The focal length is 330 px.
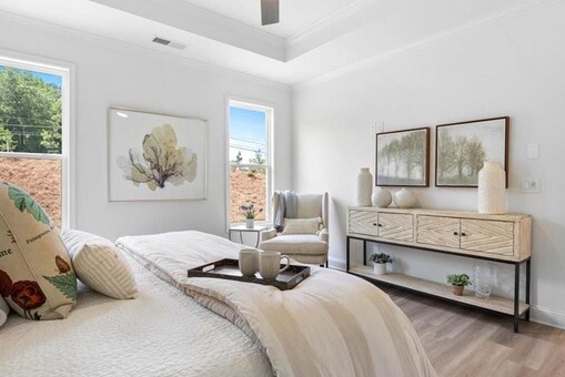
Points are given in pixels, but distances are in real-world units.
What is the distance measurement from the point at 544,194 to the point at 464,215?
64 centimetres

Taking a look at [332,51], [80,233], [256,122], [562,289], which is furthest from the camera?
[256,122]

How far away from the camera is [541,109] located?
2688 millimetres

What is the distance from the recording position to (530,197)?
2.74 metres

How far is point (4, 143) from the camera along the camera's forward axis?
2.98 m

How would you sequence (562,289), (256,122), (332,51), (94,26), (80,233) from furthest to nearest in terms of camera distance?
(256,122) → (332,51) → (94,26) → (562,289) → (80,233)

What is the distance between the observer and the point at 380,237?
3423 millimetres

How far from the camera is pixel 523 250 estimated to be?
101 inches

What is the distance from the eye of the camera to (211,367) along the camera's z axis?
0.80 metres

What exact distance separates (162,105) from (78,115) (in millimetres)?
867

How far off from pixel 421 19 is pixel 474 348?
277 centimetres

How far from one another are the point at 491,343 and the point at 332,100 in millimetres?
3223

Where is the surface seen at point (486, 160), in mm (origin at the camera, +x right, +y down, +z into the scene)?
(1850, -257, 2962)

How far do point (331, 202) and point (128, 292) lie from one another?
3483 mm

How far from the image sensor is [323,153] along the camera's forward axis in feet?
15.1

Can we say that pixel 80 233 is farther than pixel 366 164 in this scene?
No

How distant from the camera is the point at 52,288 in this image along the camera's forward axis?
106 cm

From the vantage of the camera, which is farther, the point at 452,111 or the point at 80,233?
the point at 452,111

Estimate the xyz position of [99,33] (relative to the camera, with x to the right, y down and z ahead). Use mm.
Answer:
(-1817, -1539, 3275)

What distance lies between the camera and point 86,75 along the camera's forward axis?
3.29m

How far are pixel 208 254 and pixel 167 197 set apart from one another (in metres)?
2.37

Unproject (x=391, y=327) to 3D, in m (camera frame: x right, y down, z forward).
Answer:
(0.39, 0.49, 1.17)

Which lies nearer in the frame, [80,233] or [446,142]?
[80,233]
